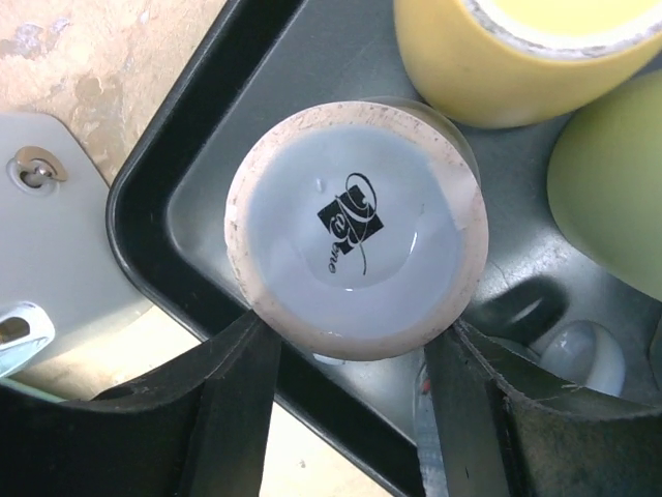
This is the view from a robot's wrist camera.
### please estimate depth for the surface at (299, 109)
The surface at (299, 109) sits about 200 mm away.

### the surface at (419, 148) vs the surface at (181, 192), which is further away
The surface at (181, 192) sits farther back.

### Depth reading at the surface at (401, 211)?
Depth: 100 mm.

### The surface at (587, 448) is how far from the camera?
Looks like 47 mm.

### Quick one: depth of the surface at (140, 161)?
195 mm.

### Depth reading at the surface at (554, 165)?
Roughly 179 mm.

